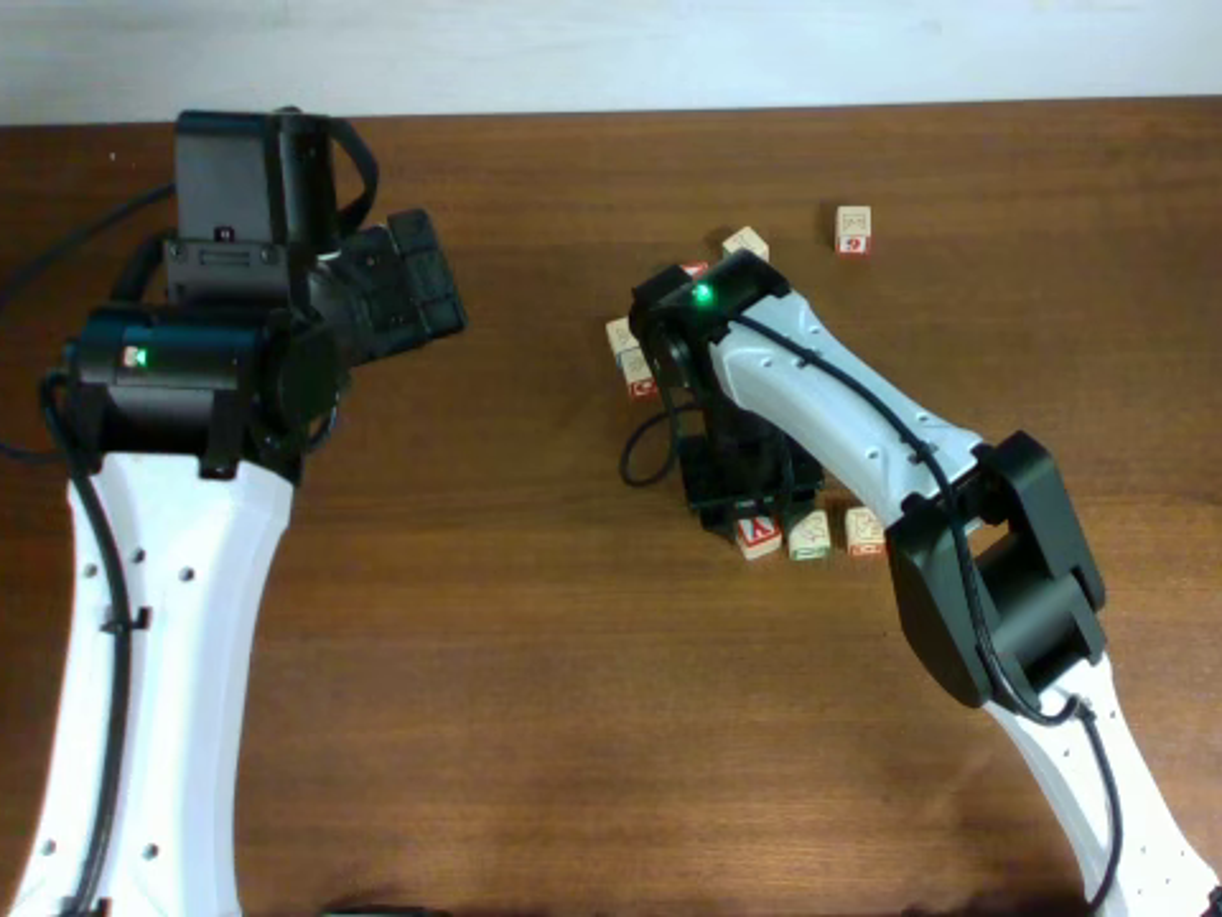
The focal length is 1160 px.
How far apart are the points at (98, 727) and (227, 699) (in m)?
0.044
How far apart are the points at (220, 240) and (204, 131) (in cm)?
4.2
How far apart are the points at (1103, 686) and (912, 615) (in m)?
0.112
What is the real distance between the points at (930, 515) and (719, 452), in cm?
26.6
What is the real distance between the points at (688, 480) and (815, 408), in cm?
23.2
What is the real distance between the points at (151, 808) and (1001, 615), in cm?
38.1
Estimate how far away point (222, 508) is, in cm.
41.2
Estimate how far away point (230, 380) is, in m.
0.419
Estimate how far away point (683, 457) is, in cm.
85.6
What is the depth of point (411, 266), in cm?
61.9
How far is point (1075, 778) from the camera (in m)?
0.626
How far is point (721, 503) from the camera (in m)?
0.828
